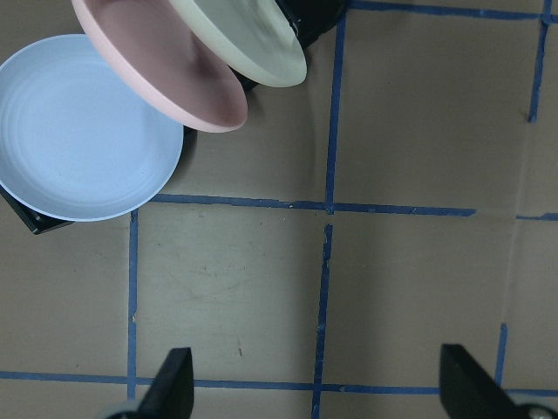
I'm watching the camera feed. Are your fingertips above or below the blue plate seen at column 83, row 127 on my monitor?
below

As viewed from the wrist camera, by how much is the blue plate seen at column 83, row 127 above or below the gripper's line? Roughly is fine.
up 12 centimetres

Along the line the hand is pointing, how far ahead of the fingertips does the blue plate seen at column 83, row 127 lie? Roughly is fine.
32 centimetres

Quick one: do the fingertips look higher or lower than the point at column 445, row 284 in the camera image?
lower

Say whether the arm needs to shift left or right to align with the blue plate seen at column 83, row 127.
left

